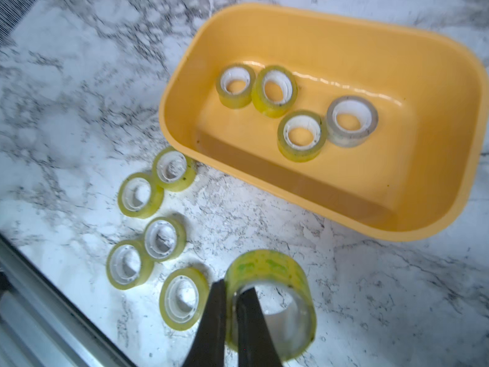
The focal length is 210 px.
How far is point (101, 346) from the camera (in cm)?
21.4
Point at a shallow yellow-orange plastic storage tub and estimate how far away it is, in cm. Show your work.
Location: (443, 102)
Endpoints: (295, 203), (360, 20)
Size in the image = √((360 - 295)² + (203 - 20)²) = 194 px
Real size ≈ 16.4 cm
Depth = focal length · real size / size in the image = 210 · 16.4 / 194 = 17.8 cm
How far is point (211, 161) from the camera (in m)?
0.174
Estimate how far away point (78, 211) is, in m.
0.265
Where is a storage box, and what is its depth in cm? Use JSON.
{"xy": [343, 83], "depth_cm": 23.5}
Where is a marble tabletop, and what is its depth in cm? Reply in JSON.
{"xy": [392, 302], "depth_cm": 17.8}
